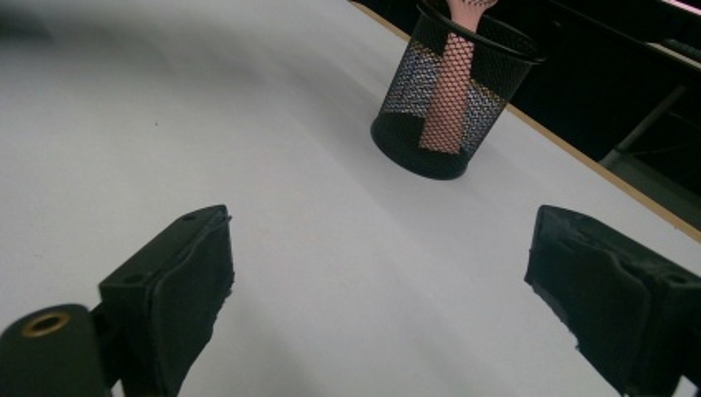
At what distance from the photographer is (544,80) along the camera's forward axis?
5.811 ft

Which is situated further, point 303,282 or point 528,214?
point 528,214

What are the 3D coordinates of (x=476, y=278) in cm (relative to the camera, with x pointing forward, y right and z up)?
(20.1, 7.1, -4.5)

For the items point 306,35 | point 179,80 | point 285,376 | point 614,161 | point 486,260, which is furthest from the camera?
point 614,161

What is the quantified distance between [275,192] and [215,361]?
0.095 metres

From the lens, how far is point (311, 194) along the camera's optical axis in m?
0.209

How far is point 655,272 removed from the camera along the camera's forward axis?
6.0 cm

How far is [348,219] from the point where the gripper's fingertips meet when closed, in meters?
0.091

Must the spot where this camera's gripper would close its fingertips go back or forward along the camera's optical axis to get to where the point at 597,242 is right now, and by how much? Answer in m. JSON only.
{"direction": "back", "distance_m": 0.041}

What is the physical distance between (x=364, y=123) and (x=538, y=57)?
0.130 meters

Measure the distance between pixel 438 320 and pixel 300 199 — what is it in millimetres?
96

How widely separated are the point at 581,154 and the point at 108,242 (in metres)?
0.503

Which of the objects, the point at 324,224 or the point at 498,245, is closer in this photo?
the point at 324,224

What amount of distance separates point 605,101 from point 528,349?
74.03 inches

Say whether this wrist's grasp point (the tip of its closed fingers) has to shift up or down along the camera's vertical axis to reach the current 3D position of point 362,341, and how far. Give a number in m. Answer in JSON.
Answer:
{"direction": "down", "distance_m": 0.054}

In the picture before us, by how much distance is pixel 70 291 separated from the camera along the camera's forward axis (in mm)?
128

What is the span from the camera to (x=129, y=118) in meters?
0.207

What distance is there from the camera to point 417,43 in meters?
0.233

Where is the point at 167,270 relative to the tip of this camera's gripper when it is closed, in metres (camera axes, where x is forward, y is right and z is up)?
(-0.052, -0.039, -0.006)

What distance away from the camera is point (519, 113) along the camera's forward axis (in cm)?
48.5

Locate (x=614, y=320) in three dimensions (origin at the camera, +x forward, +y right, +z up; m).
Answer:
(0.066, 0.049, -0.022)

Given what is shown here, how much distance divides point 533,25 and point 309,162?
1.540 m

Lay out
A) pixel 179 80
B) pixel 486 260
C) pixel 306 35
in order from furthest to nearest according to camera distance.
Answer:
pixel 306 35 > pixel 179 80 > pixel 486 260

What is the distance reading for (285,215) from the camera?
0.621 feet

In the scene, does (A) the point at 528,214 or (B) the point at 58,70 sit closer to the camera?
(B) the point at 58,70

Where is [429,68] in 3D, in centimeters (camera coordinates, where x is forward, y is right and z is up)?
(22.9, 5.1, 8.3)

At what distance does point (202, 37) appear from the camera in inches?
12.44
